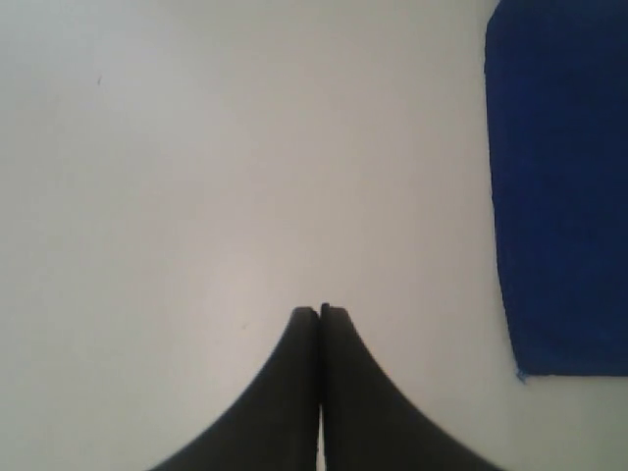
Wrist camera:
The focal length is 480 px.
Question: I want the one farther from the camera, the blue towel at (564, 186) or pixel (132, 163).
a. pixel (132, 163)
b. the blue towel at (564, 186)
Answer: a

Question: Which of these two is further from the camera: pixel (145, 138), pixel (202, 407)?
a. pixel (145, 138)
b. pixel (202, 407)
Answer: a

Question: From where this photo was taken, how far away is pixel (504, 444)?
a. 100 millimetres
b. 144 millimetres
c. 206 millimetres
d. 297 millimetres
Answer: d

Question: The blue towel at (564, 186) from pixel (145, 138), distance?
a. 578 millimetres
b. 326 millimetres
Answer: b

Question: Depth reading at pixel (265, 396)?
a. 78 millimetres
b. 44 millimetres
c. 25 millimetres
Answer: a

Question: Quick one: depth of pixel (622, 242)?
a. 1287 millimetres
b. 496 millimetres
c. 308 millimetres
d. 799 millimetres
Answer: c

